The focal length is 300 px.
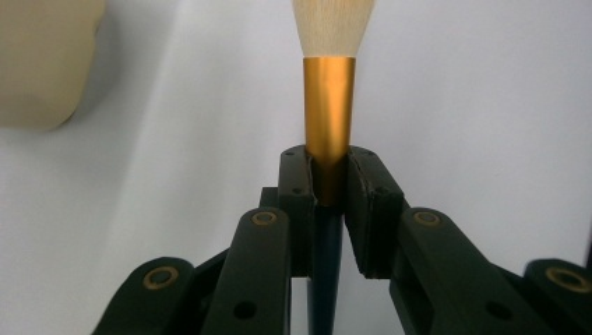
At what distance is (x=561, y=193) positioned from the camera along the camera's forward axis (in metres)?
0.18

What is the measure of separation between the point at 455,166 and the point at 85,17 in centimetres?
20.0

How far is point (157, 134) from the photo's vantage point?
0.15 meters

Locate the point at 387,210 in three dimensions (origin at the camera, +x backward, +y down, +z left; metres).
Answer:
(-0.074, 0.010, -0.022)

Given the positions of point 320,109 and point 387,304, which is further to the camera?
point 387,304

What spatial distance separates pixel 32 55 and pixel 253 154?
9.5 cm

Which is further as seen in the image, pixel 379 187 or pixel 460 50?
pixel 460 50

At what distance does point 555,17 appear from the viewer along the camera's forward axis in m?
0.18

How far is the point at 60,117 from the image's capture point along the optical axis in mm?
136

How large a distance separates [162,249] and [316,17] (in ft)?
0.44

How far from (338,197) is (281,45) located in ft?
0.34

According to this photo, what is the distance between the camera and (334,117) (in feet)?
0.27

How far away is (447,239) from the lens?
0.06 meters

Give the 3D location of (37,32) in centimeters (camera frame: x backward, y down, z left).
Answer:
(-10.9, -4.9, 9.4)

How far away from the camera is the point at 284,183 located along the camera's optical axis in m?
0.08

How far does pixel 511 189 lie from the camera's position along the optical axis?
0.576ft

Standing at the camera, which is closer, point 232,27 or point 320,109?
point 320,109
